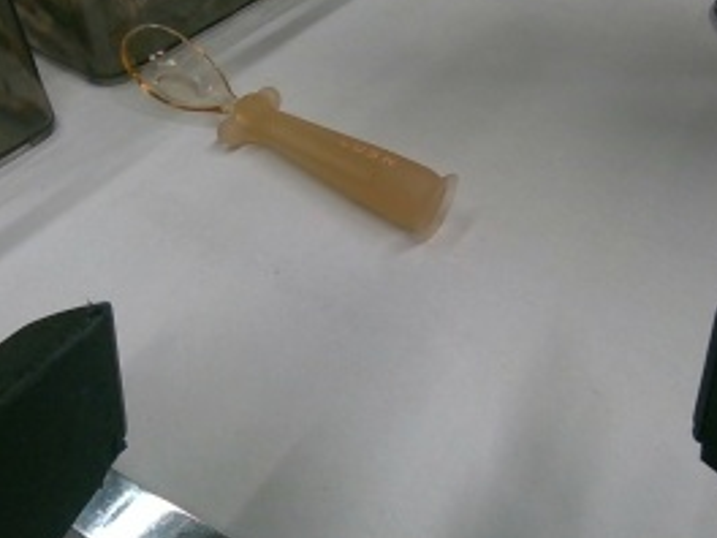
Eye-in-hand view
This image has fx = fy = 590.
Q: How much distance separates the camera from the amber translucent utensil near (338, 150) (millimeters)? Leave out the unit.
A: 182
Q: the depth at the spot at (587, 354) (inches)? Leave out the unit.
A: 6.1
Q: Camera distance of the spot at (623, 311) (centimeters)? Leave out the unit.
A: 16.4
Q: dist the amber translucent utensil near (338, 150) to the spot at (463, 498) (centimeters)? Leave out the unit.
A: 10.6
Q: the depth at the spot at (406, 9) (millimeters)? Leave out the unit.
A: 272
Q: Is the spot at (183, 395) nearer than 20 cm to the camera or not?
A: Yes
